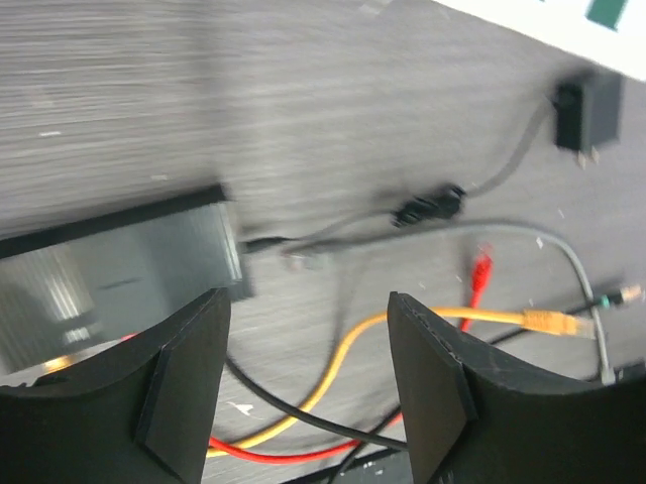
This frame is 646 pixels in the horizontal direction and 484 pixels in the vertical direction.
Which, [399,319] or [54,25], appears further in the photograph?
[54,25]

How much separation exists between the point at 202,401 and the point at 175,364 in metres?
0.026

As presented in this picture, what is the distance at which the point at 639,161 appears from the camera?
0.376 m

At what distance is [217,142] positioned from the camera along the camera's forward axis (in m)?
0.245

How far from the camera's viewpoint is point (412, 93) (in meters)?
0.275

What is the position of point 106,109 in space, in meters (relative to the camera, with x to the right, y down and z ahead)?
(-0.110, -0.068, 0.218)

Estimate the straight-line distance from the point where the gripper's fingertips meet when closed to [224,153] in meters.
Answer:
0.132

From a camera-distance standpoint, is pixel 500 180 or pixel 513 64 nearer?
pixel 513 64

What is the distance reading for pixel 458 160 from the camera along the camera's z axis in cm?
30.9

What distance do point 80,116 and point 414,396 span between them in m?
0.207

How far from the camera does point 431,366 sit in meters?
0.092

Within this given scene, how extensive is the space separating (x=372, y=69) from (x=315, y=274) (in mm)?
139

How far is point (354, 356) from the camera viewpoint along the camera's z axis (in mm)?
351

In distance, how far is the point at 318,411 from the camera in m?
0.364

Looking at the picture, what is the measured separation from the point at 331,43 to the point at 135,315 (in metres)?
0.188

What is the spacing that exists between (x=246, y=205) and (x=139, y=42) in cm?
10.3

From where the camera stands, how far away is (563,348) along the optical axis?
453 mm

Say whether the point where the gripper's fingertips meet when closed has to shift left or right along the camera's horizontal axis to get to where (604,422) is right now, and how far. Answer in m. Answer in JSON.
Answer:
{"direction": "right", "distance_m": 0.034}

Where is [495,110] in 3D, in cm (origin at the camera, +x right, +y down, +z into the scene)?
(11.9, -9.1, 30.3)

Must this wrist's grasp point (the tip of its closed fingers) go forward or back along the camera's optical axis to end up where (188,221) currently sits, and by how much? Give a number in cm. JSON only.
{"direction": "forward", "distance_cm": 8.2}

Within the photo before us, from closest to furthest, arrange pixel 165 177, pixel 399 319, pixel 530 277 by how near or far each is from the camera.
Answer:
pixel 399 319 < pixel 165 177 < pixel 530 277

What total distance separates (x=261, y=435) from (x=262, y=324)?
10.3 centimetres

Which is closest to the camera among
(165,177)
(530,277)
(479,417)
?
(479,417)

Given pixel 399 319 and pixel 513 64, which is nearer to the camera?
pixel 399 319

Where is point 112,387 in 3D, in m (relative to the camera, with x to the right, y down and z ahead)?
(-0.031, 0.022, 0.063)

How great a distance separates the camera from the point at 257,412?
13.36 inches

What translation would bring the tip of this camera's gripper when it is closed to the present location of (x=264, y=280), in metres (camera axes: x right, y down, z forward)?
(-0.033, 0.008, 0.144)
